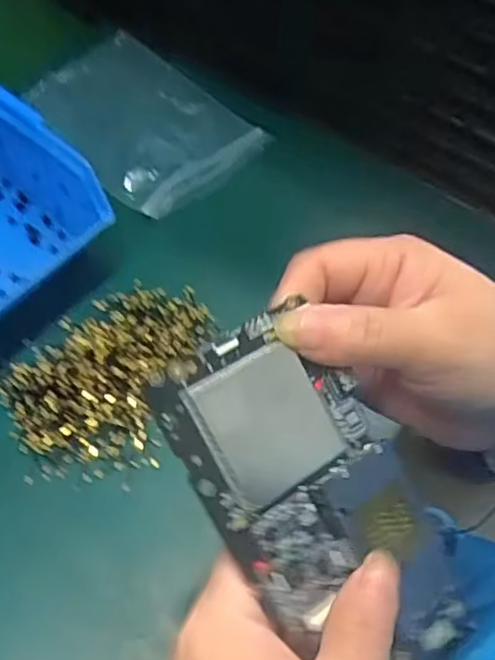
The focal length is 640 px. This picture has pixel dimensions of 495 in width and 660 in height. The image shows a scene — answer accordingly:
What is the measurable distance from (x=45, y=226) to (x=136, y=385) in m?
0.131

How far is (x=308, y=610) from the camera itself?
18.6 cm

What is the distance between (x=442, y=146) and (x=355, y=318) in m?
0.245

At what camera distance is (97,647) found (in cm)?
27.0

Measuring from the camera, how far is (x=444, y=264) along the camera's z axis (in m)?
0.229

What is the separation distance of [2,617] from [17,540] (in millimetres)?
38

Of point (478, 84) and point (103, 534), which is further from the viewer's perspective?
point (478, 84)

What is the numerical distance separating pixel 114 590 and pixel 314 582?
13.6cm

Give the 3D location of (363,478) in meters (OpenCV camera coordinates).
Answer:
(0.037, 0.050, 0.208)

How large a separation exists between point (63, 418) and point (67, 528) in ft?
0.201

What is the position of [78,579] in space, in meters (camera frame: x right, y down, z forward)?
(-0.082, 0.121, 0.288)

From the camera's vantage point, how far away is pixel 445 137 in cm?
41.3

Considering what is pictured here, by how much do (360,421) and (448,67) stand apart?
0.247 meters

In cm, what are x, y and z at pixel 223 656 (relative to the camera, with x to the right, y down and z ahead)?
(-0.6, 8.8, 15.9)

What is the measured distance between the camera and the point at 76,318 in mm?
373

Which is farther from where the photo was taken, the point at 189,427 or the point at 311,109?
the point at 311,109

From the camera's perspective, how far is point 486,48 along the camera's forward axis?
36.9 cm

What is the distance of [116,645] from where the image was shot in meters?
0.271

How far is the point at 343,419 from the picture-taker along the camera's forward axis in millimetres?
212

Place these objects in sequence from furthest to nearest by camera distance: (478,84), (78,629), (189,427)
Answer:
(478,84) > (78,629) > (189,427)

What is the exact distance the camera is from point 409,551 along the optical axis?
8.21 inches

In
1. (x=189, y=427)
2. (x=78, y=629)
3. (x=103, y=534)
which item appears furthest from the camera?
(x=103, y=534)

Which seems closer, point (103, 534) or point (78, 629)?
point (78, 629)
